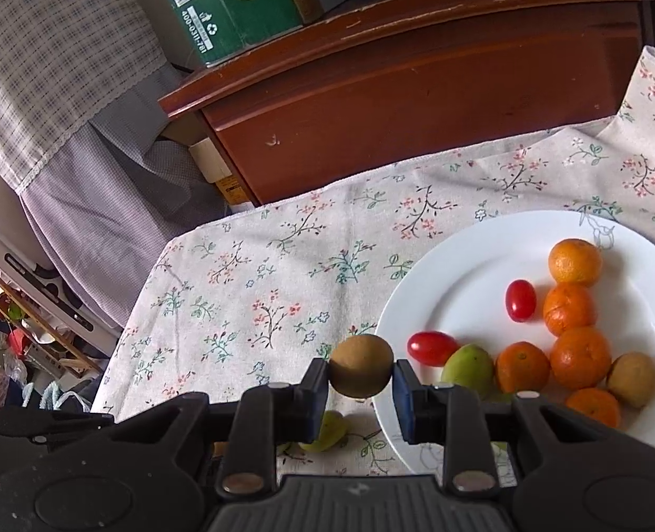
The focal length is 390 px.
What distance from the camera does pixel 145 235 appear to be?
0.59 meters

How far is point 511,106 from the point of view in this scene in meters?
0.30

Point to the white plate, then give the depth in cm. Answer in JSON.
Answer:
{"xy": [469, 259], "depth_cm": 25.6}

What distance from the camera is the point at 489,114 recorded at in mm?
314

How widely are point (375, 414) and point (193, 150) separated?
50.0cm

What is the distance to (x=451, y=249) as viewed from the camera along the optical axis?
10.42 inches

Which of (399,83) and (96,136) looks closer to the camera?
(399,83)

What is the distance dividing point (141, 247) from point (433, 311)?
53.7 centimetres

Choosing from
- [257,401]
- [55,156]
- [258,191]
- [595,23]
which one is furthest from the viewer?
[55,156]

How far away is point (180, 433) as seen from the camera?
0.232 feet

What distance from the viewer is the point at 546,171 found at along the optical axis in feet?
0.95

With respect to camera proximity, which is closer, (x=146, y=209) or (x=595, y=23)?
(x=595, y=23)

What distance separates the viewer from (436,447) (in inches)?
7.07

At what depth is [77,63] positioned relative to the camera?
44.5cm

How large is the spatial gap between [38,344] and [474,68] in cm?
118.8

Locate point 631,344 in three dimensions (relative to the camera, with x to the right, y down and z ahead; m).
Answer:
(0.169, 0.043, 0.168)

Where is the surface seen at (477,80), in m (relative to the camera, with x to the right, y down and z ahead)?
(0.125, -0.160, 0.290)

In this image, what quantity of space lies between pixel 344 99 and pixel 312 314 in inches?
7.62
